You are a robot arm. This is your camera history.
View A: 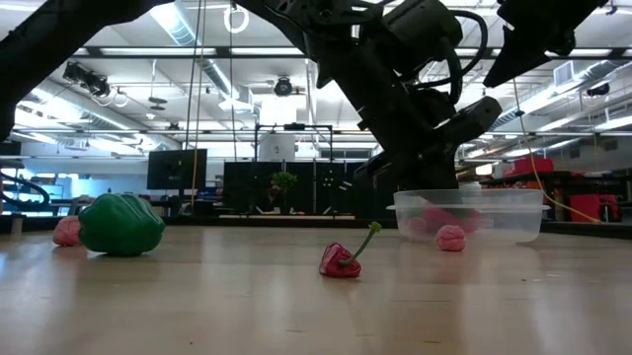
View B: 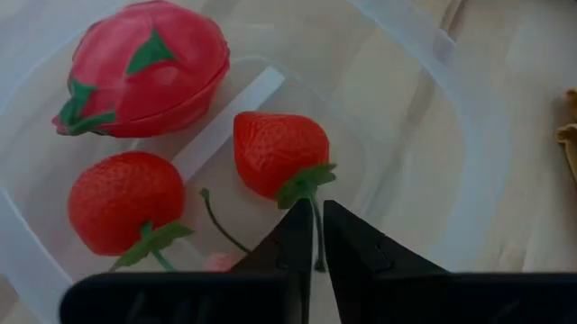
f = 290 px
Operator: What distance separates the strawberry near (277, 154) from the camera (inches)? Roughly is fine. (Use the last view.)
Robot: 5
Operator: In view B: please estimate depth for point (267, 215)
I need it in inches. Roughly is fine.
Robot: 6
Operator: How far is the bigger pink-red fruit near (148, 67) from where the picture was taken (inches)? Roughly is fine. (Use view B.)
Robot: 4
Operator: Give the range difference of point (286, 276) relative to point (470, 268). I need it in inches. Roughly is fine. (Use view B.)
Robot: -5
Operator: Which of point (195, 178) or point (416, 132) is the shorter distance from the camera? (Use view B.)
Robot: point (195, 178)
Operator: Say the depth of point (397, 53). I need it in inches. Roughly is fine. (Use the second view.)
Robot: 7
